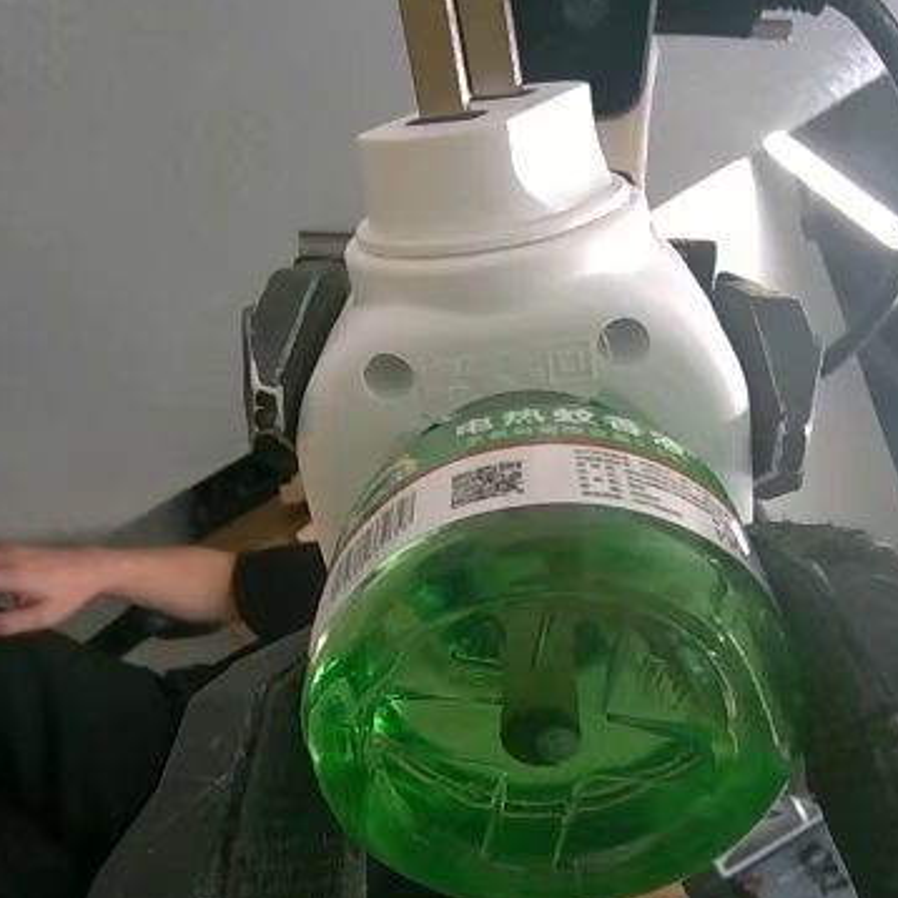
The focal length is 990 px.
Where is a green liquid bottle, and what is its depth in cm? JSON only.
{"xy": [550, 703], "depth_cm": 8.4}
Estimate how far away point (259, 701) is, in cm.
8.5
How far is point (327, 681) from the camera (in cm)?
8.0
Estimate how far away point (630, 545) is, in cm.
7.8
